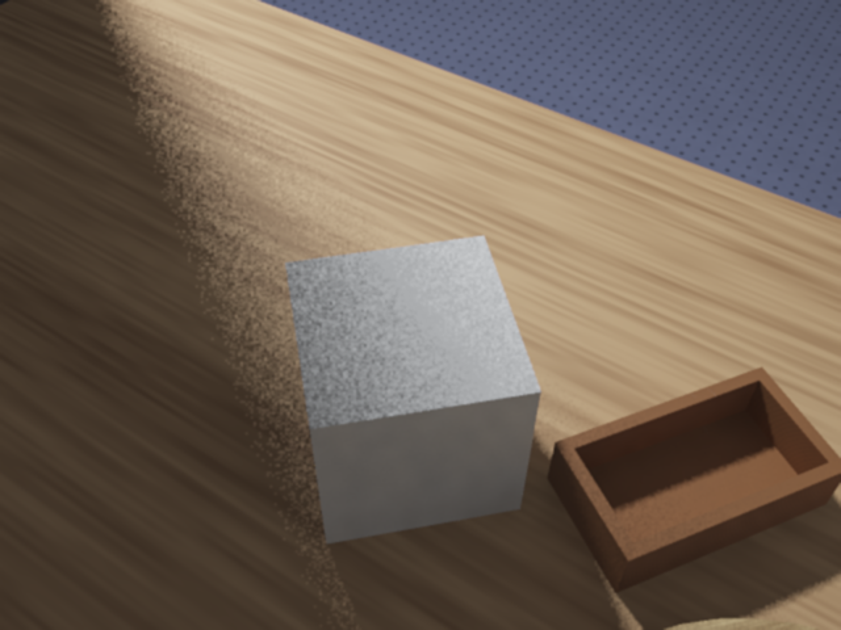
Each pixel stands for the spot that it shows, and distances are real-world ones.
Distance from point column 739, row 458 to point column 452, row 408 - 10 centimeters
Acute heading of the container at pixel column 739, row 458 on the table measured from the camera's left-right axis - 23 degrees
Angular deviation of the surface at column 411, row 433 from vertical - 0 degrees
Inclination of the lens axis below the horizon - 48 degrees
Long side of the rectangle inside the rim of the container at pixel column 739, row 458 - 6 centimeters
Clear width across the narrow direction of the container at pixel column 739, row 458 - 3 centimeters
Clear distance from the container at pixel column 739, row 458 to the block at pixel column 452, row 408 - 1 centimeter
